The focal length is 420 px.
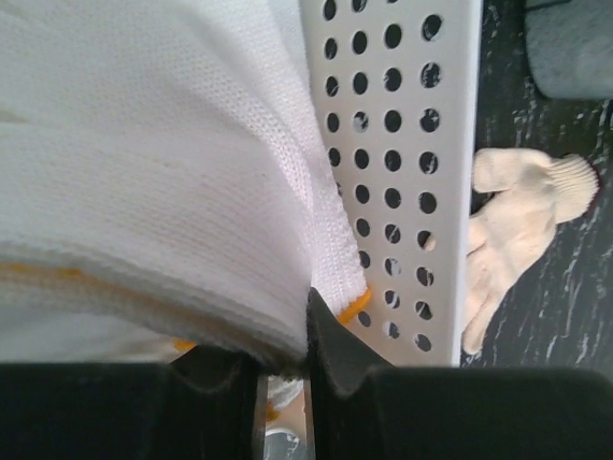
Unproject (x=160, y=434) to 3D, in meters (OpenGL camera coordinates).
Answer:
(-0.012, -0.017, -0.033)

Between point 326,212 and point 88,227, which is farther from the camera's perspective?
point 326,212

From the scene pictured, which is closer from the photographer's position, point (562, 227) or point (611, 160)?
point (562, 227)

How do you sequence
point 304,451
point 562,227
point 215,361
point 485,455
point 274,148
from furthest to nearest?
point 562,227 → point 304,451 → point 274,148 → point 215,361 → point 485,455

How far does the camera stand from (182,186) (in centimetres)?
9.8

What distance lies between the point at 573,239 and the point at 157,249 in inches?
19.63

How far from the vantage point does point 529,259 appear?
376 millimetres

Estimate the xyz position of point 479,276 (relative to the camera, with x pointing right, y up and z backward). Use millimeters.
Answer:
(135, -37, -334)

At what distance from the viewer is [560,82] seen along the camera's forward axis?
1.082 ft

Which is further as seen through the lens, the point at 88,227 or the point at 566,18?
the point at 566,18

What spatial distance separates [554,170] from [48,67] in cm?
37.2

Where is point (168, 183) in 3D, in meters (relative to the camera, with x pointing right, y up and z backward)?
(-0.032, 0.011, -0.097)

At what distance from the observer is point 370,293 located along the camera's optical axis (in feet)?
0.620

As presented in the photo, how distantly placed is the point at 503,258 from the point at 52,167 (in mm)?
344

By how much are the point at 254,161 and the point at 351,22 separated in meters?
0.084

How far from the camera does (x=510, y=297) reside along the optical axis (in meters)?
0.392

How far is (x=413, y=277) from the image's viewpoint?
173 millimetres

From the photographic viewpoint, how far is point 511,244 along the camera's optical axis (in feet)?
1.162

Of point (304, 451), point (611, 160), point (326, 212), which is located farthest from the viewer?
point (611, 160)

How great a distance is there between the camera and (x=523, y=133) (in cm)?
34.9

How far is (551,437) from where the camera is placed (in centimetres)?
3.1

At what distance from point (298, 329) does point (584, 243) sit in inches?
19.81
